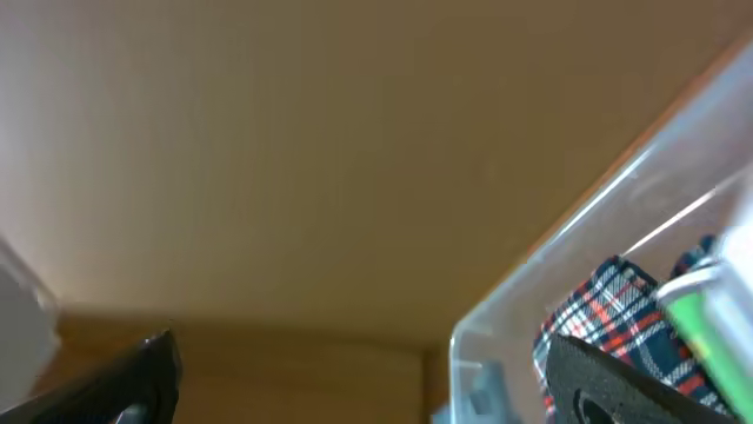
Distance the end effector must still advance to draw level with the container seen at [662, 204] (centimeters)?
10.2 cm
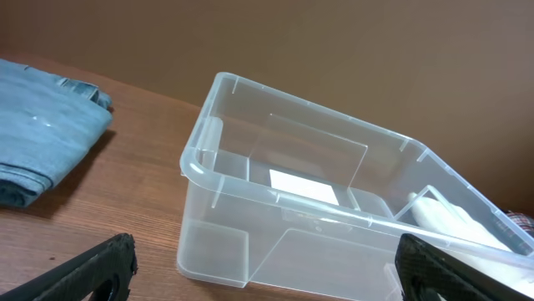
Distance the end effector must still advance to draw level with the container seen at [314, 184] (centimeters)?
34.4 cm
